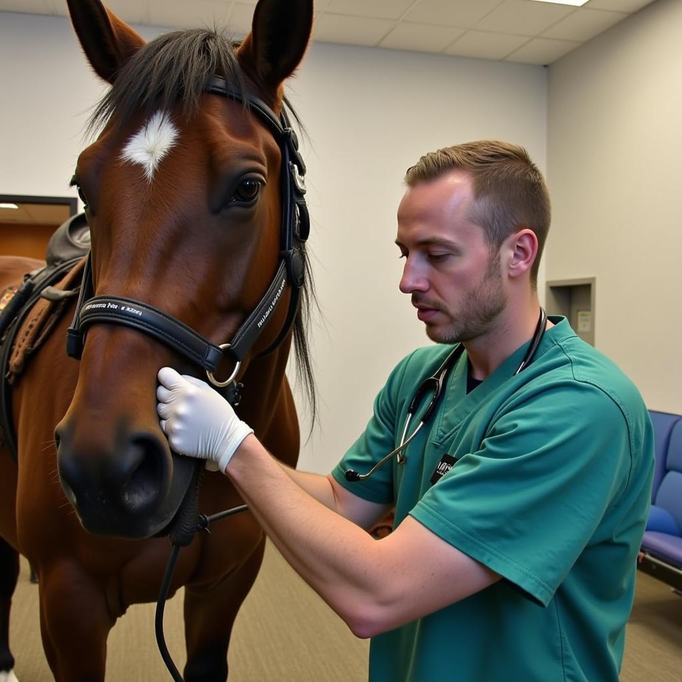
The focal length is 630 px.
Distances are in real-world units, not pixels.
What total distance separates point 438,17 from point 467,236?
376 cm

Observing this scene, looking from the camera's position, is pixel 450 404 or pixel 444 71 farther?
pixel 444 71

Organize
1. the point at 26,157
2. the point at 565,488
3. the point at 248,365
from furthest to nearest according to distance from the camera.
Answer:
the point at 26,157, the point at 248,365, the point at 565,488

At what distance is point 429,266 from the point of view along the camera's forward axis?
3.37ft

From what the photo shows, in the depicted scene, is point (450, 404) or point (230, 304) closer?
point (230, 304)

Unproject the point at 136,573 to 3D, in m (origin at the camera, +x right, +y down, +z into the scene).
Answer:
(-0.39, 0.44, 1.18)

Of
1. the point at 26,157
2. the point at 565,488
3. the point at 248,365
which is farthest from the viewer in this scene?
the point at 26,157

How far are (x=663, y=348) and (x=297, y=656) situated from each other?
2805 mm

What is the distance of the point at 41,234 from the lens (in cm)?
960

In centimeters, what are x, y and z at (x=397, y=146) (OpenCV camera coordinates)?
(42, -145, 466)

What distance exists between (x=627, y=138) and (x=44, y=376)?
158 inches

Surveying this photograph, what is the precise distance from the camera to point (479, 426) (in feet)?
3.23

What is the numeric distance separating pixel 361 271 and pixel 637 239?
186cm

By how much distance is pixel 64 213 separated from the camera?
257 inches

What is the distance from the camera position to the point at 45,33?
13.4 feet

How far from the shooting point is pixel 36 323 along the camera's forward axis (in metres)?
1.38

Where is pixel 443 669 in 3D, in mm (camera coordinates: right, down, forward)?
(155, 498, 949)

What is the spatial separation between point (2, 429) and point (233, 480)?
2.78 feet

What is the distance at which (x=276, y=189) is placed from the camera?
1.07 meters

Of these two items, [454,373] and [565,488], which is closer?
[565,488]

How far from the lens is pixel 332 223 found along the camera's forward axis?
15.0ft

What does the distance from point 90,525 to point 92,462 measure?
12 cm

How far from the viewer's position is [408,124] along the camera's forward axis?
4680 millimetres
